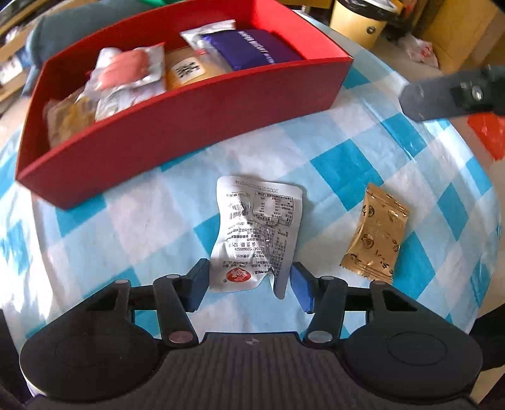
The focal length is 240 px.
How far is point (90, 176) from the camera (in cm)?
14.5
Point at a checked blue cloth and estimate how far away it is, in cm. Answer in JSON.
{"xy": [341, 164], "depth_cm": 20.1}
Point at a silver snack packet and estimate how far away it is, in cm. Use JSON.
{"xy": [257, 233], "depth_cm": 16.3}
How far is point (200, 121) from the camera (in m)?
0.157
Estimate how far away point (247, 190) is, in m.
0.178
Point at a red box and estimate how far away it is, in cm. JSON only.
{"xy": [177, 126], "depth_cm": 15.0}
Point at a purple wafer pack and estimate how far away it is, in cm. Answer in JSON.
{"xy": [252, 47], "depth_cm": 19.2}
